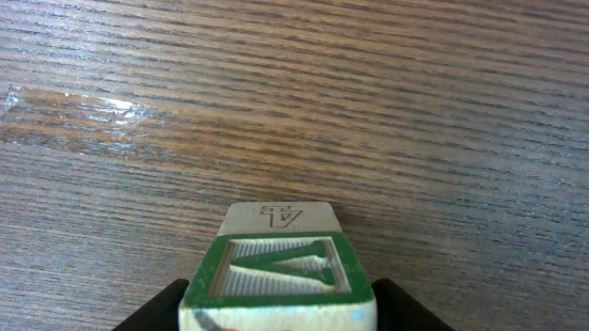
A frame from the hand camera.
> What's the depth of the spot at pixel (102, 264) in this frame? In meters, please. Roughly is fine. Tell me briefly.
0.11 meters.
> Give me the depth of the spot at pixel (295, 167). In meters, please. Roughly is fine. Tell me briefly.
It's roughly 0.11 meters from the lens.
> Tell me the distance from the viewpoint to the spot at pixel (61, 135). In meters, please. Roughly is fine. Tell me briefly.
Roughly 0.10 meters from the viewpoint.
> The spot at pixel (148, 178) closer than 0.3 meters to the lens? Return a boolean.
True
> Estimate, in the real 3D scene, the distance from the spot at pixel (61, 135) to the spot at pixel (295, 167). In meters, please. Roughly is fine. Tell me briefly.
They're about 0.07 meters apart.
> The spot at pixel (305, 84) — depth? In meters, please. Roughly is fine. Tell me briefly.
It's roughly 0.10 meters from the lens.
